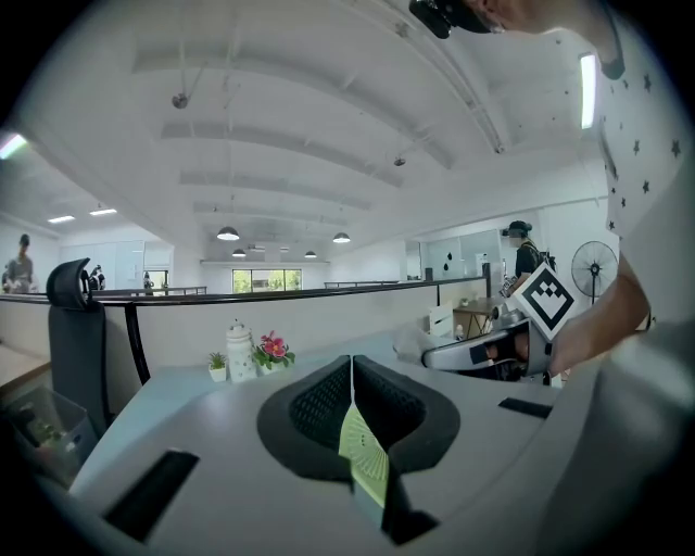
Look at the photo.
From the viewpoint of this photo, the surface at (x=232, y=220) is 4.60 metres away.
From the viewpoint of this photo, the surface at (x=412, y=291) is 1.08 metres away.
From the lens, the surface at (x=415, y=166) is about 3.23 metres away.
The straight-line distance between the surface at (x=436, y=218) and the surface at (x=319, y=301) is 3.96 metres.
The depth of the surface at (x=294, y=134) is 2.36 metres.
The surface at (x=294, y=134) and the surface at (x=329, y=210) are 2.73 metres apart.
